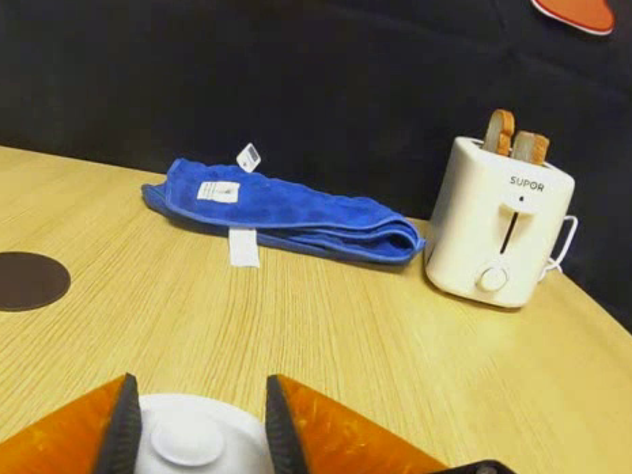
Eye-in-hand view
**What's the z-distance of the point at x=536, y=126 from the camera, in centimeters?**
53.0 centimeters.

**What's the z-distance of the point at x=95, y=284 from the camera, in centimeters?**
31.3 centimeters.

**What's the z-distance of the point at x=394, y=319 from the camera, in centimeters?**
36.9 centimeters.

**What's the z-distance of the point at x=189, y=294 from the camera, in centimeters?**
33.8 centimeters.

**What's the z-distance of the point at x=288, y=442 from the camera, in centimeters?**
10.9 centimeters.

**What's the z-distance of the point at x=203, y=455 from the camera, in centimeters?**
11.9 centimeters.

